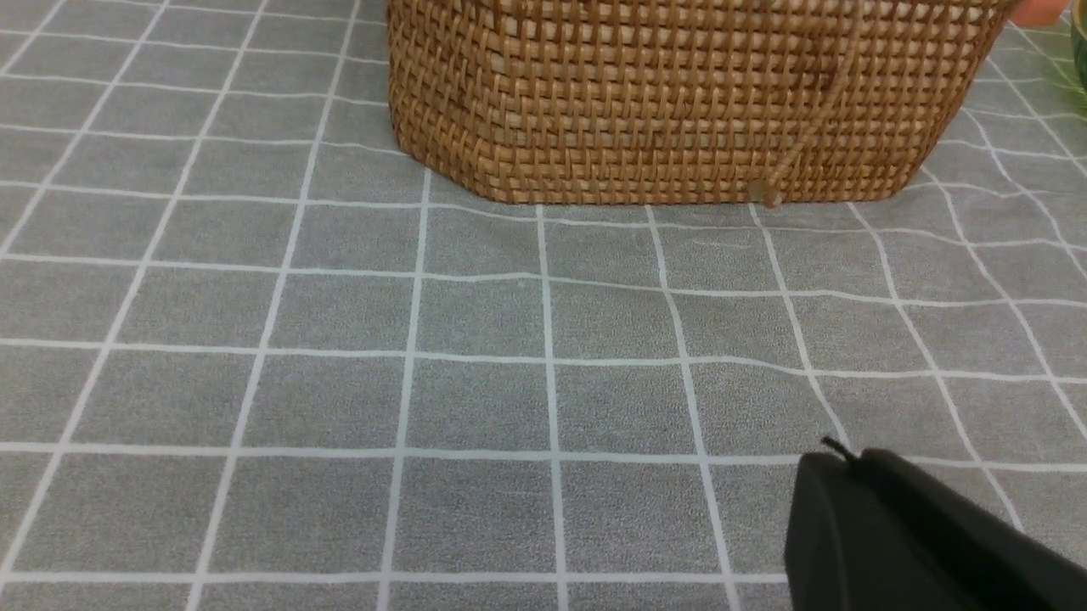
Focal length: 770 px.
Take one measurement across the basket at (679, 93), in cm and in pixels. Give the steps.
Physical size: about 24.8 cm
Edges: (389, 103), (961, 103)
Size in the image = 961 - 389 = 572 px
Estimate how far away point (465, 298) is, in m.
0.287
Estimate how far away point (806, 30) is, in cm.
29.1
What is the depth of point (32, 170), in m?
0.309
